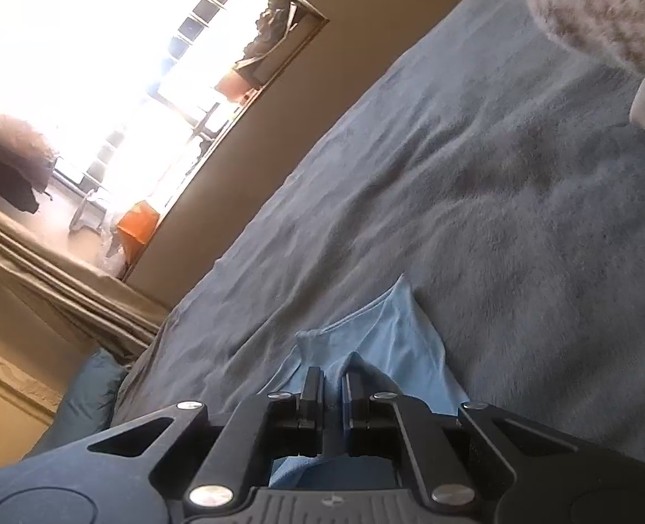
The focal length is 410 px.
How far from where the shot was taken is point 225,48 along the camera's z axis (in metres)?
1.876

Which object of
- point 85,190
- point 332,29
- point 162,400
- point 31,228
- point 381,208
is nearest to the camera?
point 381,208

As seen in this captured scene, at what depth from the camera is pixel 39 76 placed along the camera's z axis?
72.35 inches

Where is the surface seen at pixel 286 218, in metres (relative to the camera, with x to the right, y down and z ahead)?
(-0.061, -0.073, 0.693)

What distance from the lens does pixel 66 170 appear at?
2176 mm

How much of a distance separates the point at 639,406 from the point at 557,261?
106mm

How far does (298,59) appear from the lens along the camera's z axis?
4.333 feet

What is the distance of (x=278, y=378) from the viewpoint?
0.408m

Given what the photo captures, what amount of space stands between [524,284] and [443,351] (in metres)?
0.066

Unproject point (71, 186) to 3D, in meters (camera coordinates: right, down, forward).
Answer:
(-1.558, -0.484, 2.209)

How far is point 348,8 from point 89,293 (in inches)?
59.63

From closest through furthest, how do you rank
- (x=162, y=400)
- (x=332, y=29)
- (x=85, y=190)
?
(x=162, y=400) → (x=332, y=29) → (x=85, y=190)

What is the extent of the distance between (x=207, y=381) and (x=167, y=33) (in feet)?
6.530

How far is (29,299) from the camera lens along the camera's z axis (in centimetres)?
148.8

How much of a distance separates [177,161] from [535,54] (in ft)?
6.842

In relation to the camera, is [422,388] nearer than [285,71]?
Yes

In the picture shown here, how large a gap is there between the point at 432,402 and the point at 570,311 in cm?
9.7

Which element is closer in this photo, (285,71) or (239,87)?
(285,71)

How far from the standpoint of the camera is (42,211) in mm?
1872

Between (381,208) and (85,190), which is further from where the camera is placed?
(85,190)

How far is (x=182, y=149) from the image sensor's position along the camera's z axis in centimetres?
214.4

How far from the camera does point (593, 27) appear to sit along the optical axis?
158 millimetres

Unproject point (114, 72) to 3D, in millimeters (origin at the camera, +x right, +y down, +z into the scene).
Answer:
(-1156, -1058, 1915)
